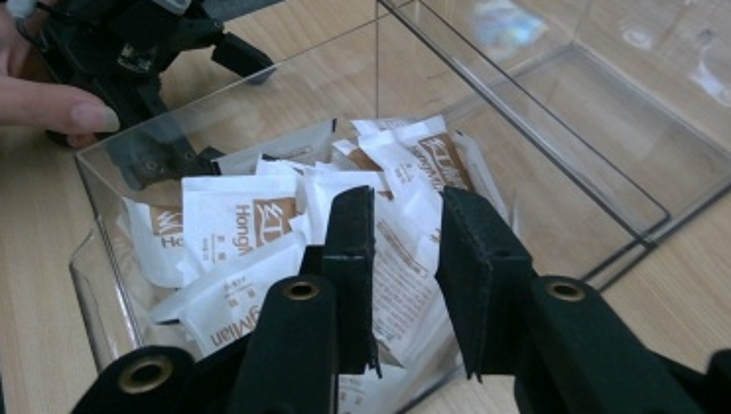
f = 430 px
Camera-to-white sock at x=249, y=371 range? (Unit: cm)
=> I can't tell, because I don't see any white sock.
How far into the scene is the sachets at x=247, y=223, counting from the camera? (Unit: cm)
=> I'd say 18.6 centimeters.
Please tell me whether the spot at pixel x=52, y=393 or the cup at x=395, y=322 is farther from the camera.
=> I can't spot any cup.
